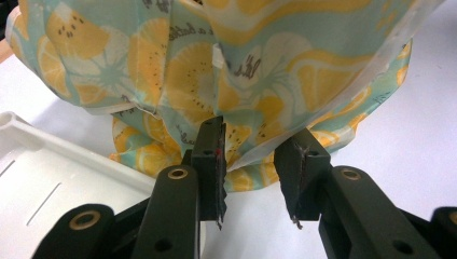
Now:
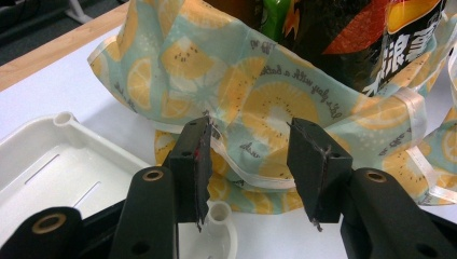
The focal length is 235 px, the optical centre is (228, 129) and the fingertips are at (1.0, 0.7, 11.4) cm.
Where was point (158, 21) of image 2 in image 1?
out of view
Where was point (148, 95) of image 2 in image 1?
[63, 80]
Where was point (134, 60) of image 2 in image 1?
[37, 39]
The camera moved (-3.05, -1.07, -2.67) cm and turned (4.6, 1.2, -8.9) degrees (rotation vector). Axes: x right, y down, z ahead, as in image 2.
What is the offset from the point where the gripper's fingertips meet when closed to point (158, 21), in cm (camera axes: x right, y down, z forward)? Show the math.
In image 1: out of view, so can't triangulate
Depth ≈ 14.0 cm
Right of the camera = (x - centre x) * depth / focal length = (158 - 228) * 14.0 / 235 = -4.2 cm
Down from the camera = (y - centre y) * depth / focal length = (21 - 129) * 14.0 / 235 = -6.4 cm
From the fingertips = (right, down, depth) - fingertips = (-4.2, -6.4, 14.0) - (1.0, 0.7, 11.4) = (-5.2, -7.1, 2.6) cm
If I closed now, would that point be between the fingertips? no
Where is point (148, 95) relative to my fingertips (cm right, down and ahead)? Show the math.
In image 1: (63, 80)
Lens distortion: small
With the camera's turn undone = (63, 80) rotated by (-4.6, -1.2, 8.9) degrees = (67, 74)
Parallax in x = 67 - 148 = -81 px
Pixels from centre = 67 - 228 = -161 px
Depth = (focal length * move right - pixels from centre * move ahead) / parallax = (235 * (-3.05) - (-161) * (-2.67)) / (-81) = (-716.75 - 429.87) / (-81) = -1146.62 / (-81) = 14.2 cm
Right of the camera = (x - centre x) * depth / focal length = (148 - 228) * 14.2 / 235 = -4.8 cm
Down from the camera = (y - centre y) * depth / focal length = (95 - 129) * 14.2 / 235 = -2.1 cm
From the fingertips = (right, down, depth) - fingertips = (-4.8, -2.1, 14.2) - (1.0, 0.7, 11.4) = (-5.8, -2.8, 2.8) cm
If I closed now, would that point be between the fingertips? no
